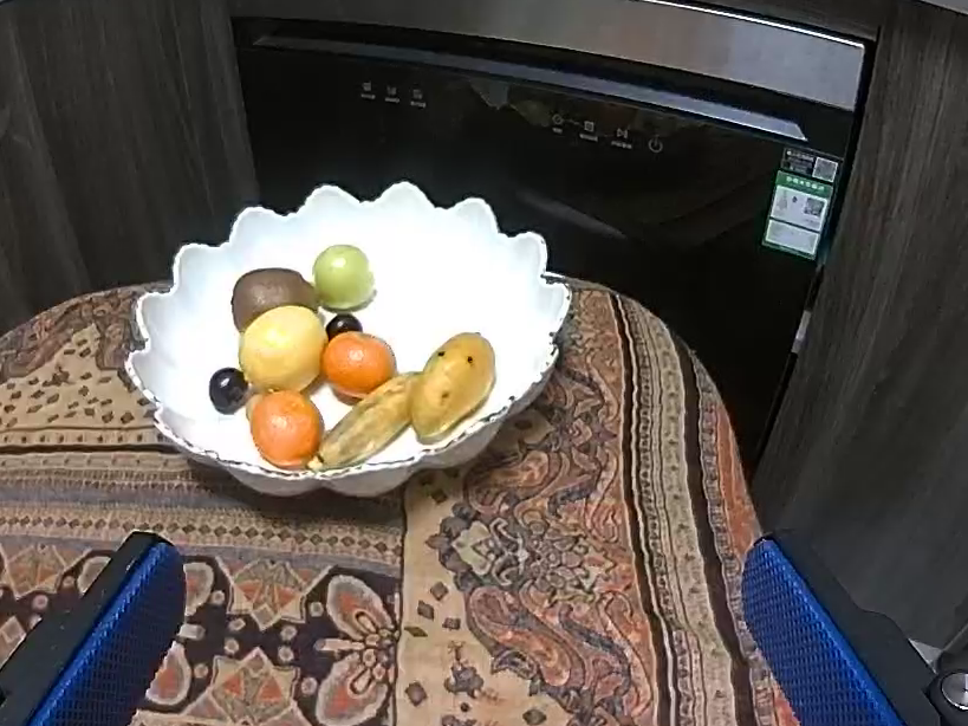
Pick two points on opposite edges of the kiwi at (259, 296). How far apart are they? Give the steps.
Actual size ≈ 5.6 cm
Endpoints: (232, 305), (308, 281)
Size in pixels = sqrt((308 - 232)^2 + (305 - 281)^2) = 80 px
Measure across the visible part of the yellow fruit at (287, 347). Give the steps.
Actual size ≈ 5.4 cm
Endpoints: (240, 347), (324, 347)
Size in pixels = 324 - 240 = 84 px
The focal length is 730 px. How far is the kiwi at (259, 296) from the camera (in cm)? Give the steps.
Depth = focal length * actual size / size in pixels = 730 * 5.6 / 80 = 51.1 cm
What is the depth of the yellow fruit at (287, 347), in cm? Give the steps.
Depth = focal length * actual size / size in pixels = 730 * 5.4 / 84 = 46.9 cm
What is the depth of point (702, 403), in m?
0.472
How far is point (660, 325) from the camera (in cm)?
53.9
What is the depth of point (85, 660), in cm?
7.2
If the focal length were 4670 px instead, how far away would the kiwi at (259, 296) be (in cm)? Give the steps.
Depth = focal length * actual size / size in pixels = 4670 * 5.6 / 80 = 326.9 cm
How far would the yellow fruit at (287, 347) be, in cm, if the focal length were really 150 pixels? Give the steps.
Depth = focal length * actual size / size in pixels = 150 * 5.4 / 84 = 9.6 cm
